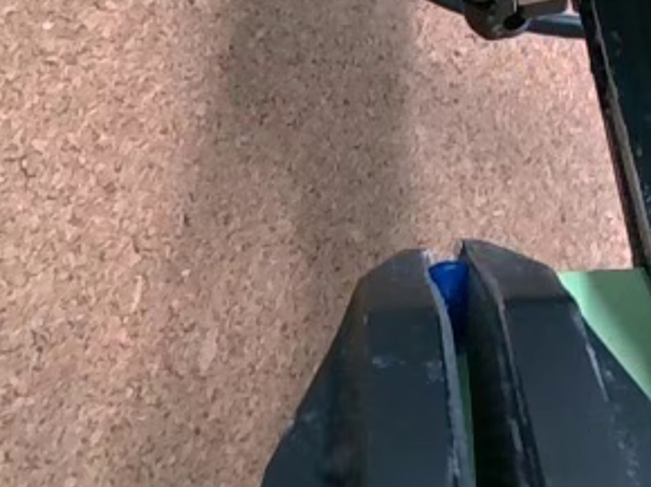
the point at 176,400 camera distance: 16.3 centimeters
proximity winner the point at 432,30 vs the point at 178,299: the point at 178,299
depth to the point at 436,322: 7.9 centimeters
